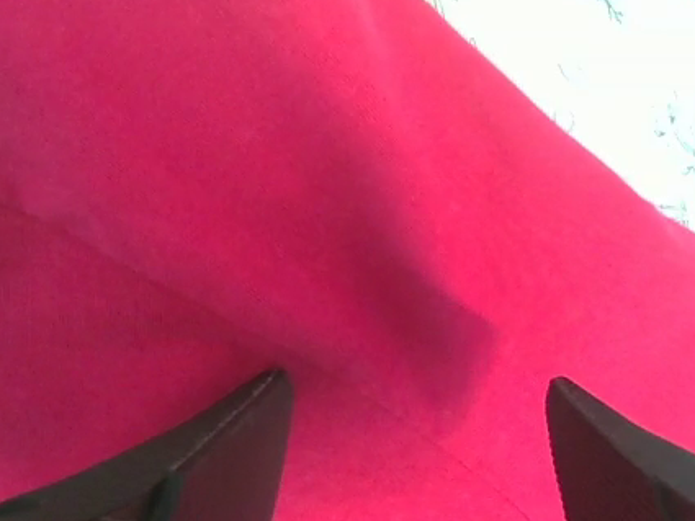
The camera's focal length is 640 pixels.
the red cloth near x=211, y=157 distance from fingertips (millimeters)	67
